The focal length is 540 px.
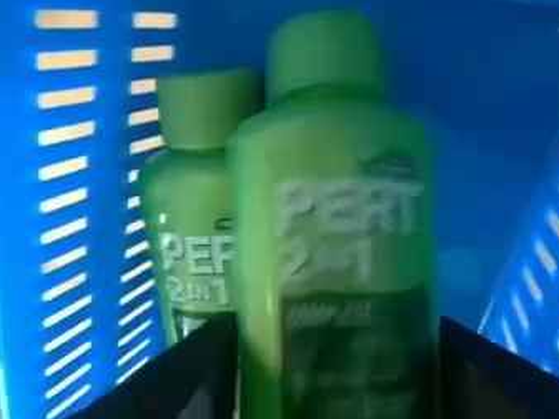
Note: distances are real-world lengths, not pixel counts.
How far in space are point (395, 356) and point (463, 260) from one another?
0.185 ft

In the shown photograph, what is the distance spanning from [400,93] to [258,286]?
63mm

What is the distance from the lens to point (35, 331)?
11.8 cm

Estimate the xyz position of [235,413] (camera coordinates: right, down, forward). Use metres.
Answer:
(-0.008, 0.035, 0.091)

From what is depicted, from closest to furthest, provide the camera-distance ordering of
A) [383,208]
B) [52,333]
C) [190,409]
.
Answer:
[190,409] → [383,208] → [52,333]

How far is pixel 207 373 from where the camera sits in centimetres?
7.4

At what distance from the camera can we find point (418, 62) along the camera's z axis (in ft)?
0.403

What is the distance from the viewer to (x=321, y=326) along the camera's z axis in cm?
8.5

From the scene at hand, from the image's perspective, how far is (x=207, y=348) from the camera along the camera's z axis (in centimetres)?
8.2

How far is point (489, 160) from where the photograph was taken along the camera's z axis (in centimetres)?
12.4

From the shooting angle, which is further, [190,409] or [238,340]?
[238,340]

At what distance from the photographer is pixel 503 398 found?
7.3 cm

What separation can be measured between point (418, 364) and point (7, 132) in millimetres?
83

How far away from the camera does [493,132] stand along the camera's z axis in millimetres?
122

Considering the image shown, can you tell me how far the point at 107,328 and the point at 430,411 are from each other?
8.6 centimetres

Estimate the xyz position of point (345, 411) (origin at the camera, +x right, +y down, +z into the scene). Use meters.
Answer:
(0.011, 0.032, 0.084)

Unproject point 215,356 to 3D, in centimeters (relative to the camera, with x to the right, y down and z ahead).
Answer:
(-1.0, 2.2, 8.0)

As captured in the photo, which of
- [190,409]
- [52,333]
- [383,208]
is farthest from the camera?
[52,333]

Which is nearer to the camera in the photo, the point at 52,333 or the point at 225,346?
the point at 225,346

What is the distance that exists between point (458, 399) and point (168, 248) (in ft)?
0.232

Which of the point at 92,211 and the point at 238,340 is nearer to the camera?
the point at 238,340

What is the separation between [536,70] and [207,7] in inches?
2.99

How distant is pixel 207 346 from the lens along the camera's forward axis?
83mm
